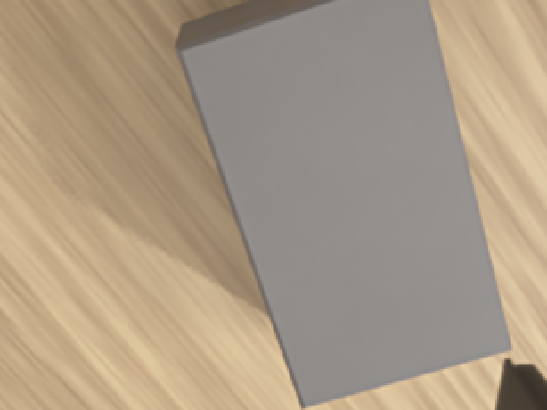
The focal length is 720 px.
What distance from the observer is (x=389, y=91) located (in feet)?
0.603

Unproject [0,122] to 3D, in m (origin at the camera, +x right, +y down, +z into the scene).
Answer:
(-0.088, -0.027, 0.225)

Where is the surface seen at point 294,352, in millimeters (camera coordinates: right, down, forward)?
(6, 42, 210)

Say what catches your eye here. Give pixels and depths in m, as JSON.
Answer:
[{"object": "block", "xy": [348, 179], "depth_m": 0.192}]

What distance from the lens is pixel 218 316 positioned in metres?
0.257

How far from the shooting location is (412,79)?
183 mm

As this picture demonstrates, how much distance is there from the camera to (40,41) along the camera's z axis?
0.710 ft

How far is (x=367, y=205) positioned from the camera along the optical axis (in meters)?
0.195

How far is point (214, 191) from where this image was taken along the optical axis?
24.0cm

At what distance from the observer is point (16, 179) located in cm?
23.2

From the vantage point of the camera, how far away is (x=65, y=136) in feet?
0.750
